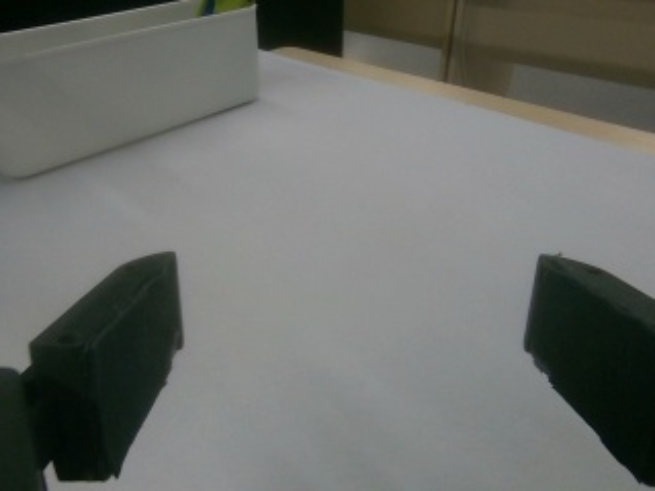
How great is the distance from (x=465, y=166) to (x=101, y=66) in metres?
0.31

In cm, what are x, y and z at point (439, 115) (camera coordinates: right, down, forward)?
(11.2, -13.0, 45.0)

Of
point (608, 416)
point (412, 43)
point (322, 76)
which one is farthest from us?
point (412, 43)

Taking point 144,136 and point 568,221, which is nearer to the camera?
point 568,221

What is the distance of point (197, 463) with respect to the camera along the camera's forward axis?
0.18 metres

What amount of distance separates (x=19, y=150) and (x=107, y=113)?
7.7 cm

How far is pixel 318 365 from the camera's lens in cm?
21.9

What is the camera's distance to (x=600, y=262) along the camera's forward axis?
0.900 ft

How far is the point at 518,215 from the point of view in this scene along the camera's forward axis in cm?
31.3

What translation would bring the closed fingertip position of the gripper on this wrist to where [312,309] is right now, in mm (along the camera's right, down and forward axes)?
(-14, 29, 135)

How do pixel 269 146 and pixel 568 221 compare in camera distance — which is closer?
pixel 568 221

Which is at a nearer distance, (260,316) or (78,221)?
(260,316)

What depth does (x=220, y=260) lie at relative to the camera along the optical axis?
281 mm

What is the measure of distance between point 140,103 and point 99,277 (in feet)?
0.66

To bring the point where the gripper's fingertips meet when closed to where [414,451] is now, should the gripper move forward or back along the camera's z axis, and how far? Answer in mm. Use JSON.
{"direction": "forward", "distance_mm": 73}

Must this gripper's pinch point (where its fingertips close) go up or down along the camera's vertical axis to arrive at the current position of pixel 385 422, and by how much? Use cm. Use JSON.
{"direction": "down", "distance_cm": 7.1}

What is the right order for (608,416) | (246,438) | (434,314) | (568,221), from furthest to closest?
(568,221), (434,314), (246,438), (608,416)

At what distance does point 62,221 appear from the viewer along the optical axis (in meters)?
0.32

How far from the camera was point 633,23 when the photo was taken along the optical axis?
1351 millimetres

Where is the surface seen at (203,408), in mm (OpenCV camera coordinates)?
(-57, 74, 201)

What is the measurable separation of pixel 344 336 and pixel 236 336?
0.06m

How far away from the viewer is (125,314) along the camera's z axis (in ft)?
0.23

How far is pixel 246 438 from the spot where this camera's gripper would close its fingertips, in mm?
116

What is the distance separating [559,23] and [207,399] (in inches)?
66.99

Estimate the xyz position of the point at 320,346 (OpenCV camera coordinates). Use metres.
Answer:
(-0.004, 0.052, 0.227)

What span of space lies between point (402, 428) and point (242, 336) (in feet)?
0.30

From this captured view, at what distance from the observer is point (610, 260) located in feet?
0.90
